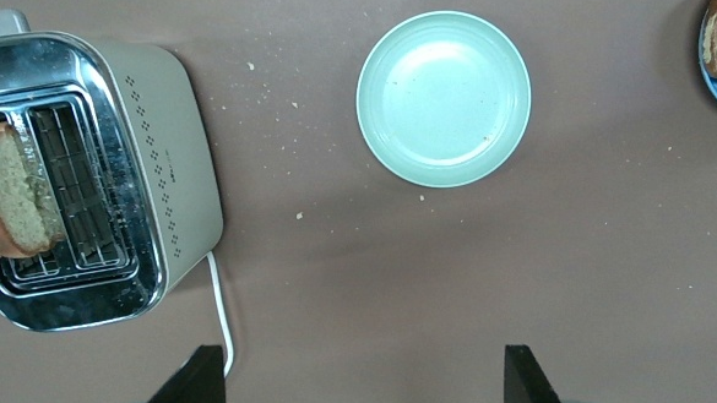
alignment offset from the tool axis to the toaster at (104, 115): 223 mm left / 91 mm up
fingertip-to-bread slice at (31, 222) displacement: 283 mm left / 6 mm up / 214 mm forward
distance camera to the toaster: 377 mm
